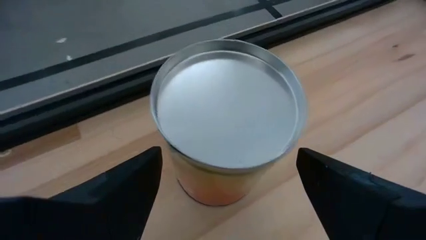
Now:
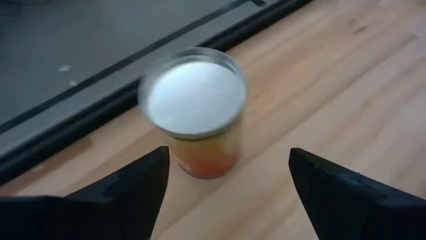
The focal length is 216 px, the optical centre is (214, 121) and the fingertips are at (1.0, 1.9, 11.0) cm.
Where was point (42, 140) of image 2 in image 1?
[14, 121]
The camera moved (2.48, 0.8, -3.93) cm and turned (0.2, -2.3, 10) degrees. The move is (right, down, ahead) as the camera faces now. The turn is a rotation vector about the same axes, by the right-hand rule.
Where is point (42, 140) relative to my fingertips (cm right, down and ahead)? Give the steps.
Match in image 1: (14, 121)
Lens distortion: small
Without the rotation = (14, 121) rotated by (-0.2, 2.3, -10) degrees = (32, 155)
Disparity in y = 155 - 140 = 15 px
Pixels from centre = 155 - 121 = 34 px
Depth = (focal length * move down - pixels from centre * move ahead) / disparity = (216 * 0.8 - 34 * (-3.93)) / 15 = (172.8 - (-133.62)) / 15 = 306.42 / 15 = 20.4 cm
Right of the camera ≈ -16.5 cm
Down from the camera ≈ 1.8 cm
Offset = (right, down, depth) - fingertips = (-16.5, 1.8, 20.4) - (1.0, 1.9, 11.0) = (-17.5, -0.1, 9.4) cm
Would closing now pinch that exact spot? no
